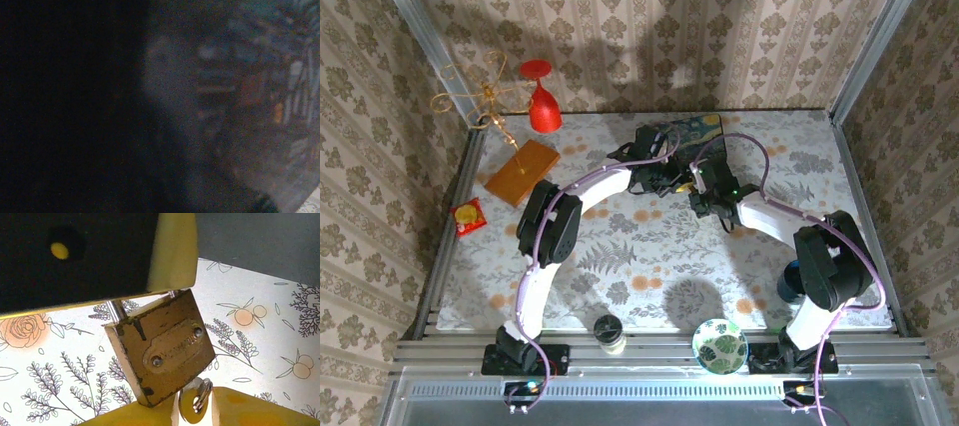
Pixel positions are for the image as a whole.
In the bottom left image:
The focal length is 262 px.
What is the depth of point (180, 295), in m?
0.079
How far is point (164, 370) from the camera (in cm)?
7.6
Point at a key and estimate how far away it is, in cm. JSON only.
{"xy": [193, 400], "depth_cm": 8.9}
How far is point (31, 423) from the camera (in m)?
0.153
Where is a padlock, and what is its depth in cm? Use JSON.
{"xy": [163, 353], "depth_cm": 7.5}
